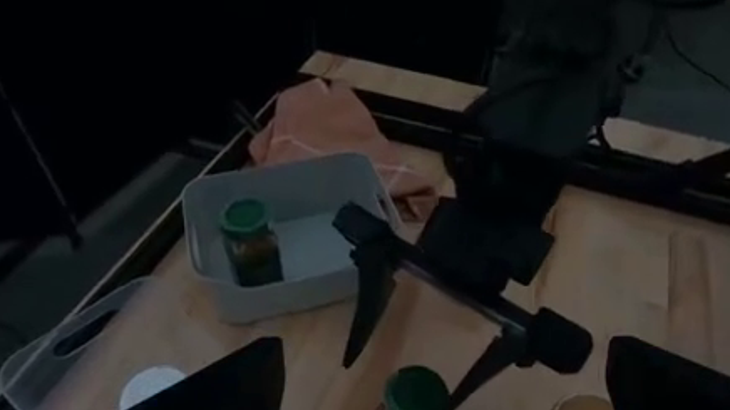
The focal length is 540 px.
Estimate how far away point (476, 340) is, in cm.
53.4
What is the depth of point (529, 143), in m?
0.285
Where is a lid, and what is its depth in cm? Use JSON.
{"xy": [416, 392], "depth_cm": 37.4}
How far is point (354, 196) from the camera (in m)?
0.614
